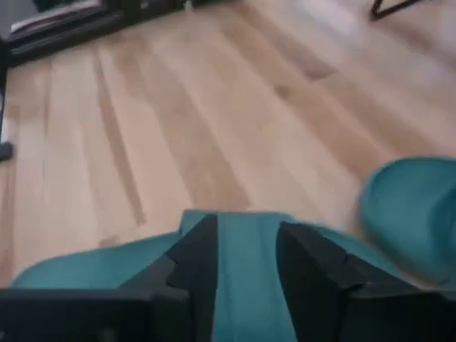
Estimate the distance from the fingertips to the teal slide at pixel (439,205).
16.8 cm
